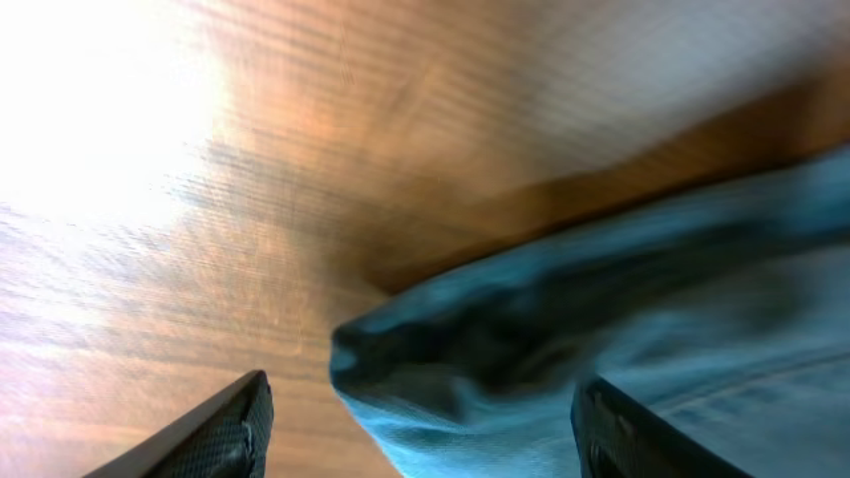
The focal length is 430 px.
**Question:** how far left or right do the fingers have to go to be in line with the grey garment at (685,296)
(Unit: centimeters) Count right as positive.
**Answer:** 7.4

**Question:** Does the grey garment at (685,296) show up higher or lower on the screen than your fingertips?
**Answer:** higher

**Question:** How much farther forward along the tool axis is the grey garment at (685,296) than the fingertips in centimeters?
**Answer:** 3.1

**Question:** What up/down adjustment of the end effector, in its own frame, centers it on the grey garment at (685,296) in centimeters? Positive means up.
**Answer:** 0.4

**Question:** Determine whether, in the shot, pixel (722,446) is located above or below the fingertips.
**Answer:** below

